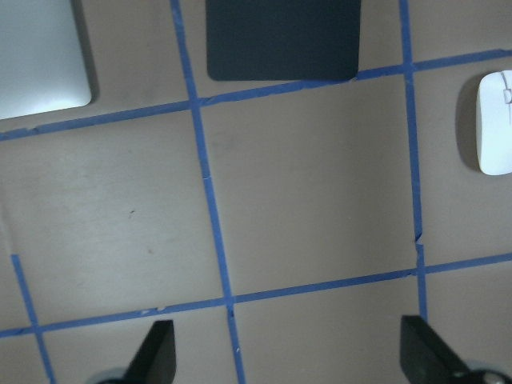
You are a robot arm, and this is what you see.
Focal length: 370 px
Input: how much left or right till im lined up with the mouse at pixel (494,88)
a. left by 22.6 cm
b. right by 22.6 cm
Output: b
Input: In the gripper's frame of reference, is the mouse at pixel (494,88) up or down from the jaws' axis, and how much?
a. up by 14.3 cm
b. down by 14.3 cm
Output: a
